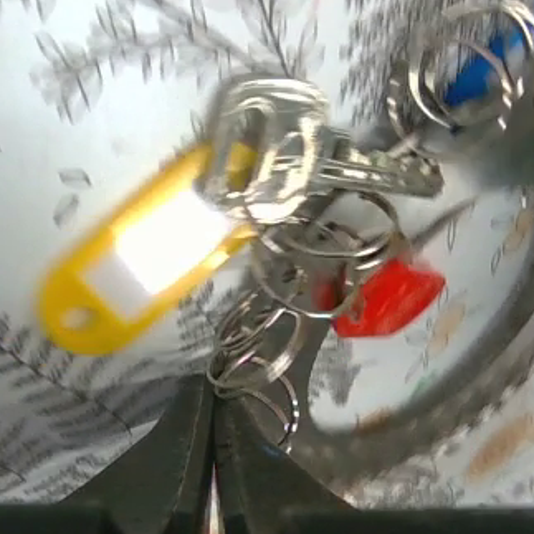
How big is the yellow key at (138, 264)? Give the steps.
Real size ≈ 3.8 cm
Edge pixels: (53, 340), (208, 204)
Size in pixels = √((208 - 53)² + (340 - 204)²) = 206 px
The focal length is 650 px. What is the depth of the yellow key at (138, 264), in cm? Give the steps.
Distance = focal length × real size / size in pixels = 650 × 3.8 / 206 = 12.0 cm
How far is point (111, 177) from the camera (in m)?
0.10
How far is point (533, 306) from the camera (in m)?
0.22
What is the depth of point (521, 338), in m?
0.23
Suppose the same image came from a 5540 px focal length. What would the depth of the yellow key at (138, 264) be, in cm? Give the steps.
Distance = focal length × real size / size in pixels = 5540 × 3.8 / 206 = 102.2 cm
